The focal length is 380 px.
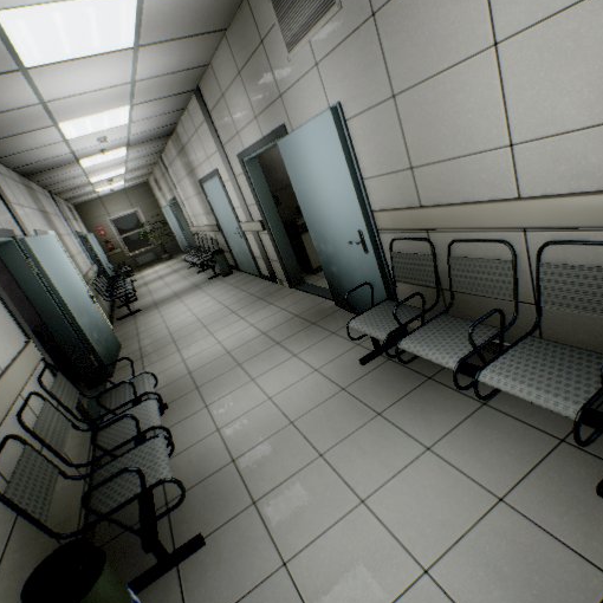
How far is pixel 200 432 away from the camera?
131 inches

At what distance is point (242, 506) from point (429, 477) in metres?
1.16

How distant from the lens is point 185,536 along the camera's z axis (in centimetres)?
232

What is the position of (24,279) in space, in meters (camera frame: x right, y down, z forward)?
(-3.27, -0.26, 4.75)

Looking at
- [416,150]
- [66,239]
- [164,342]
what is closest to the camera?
[416,150]

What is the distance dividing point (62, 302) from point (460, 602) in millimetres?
5205

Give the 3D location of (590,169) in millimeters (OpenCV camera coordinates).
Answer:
(1360, -619, 1689)

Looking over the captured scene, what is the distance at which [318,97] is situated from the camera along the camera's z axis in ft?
10.9

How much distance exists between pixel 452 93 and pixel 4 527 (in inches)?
127

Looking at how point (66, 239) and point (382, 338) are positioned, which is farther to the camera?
point (66, 239)

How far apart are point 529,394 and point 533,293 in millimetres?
832

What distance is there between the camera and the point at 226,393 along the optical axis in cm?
380

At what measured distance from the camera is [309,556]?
1.89 m

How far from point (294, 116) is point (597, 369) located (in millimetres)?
3367

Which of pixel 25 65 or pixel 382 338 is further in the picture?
pixel 25 65

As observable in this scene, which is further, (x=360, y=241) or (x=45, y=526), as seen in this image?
(x=360, y=241)

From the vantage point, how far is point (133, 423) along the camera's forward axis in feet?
9.43

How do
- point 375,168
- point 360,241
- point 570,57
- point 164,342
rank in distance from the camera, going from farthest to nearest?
1. point 164,342
2. point 360,241
3. point 375,168
4. point 570,57

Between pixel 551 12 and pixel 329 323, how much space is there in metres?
3.32

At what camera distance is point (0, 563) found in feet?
5.67

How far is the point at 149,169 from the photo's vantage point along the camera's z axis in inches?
521

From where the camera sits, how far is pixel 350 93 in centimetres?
293

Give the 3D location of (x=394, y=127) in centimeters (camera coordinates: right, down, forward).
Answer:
(67, -125, 268)
